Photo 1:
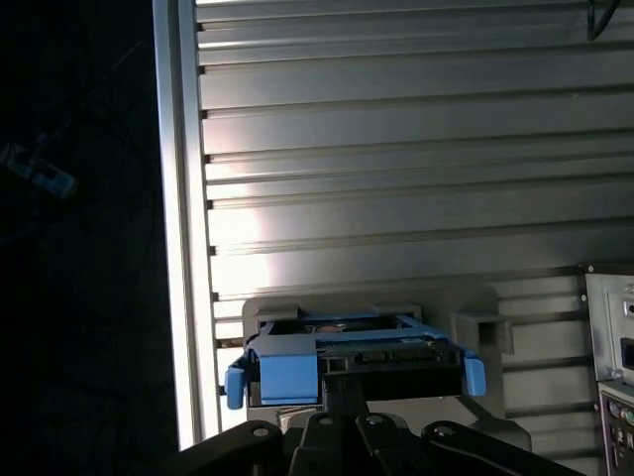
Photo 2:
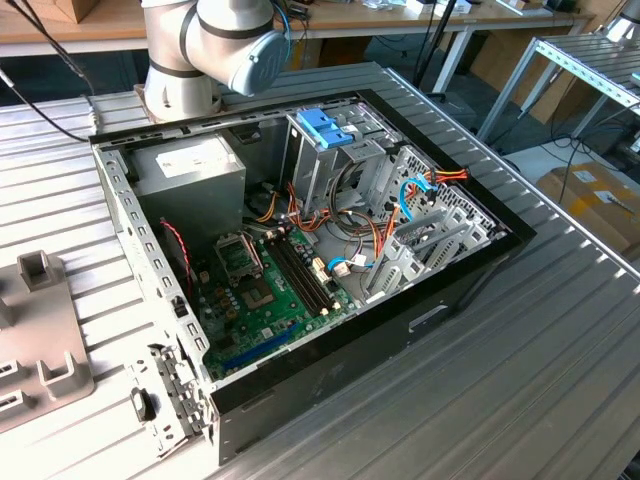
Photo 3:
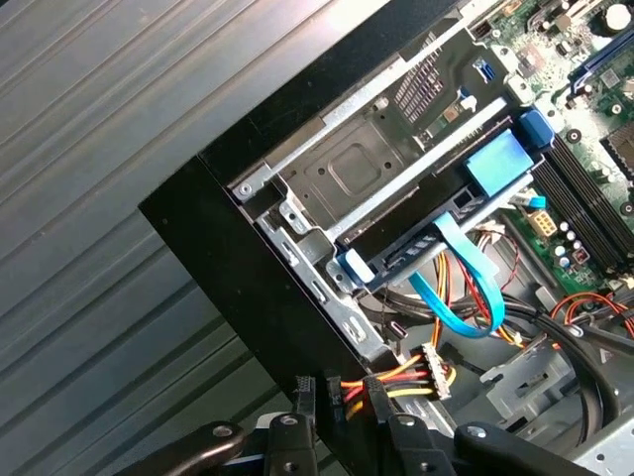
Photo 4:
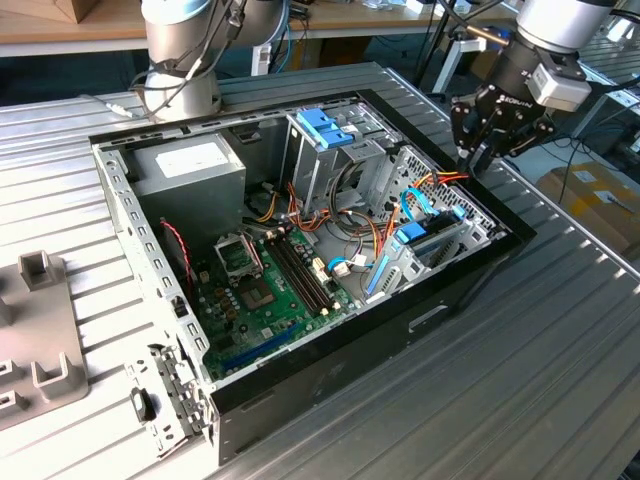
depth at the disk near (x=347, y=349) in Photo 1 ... 19.1 centimeters
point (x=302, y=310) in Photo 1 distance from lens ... 33.4 centimeters
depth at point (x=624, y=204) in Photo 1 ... 34.8 centimeters
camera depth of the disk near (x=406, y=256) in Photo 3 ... 19.5 centimeters
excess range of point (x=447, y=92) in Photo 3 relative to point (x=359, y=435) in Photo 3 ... 6.8 centimeters
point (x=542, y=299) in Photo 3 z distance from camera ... 33.2 centimeters
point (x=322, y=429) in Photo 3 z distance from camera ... 17.0 centimeters
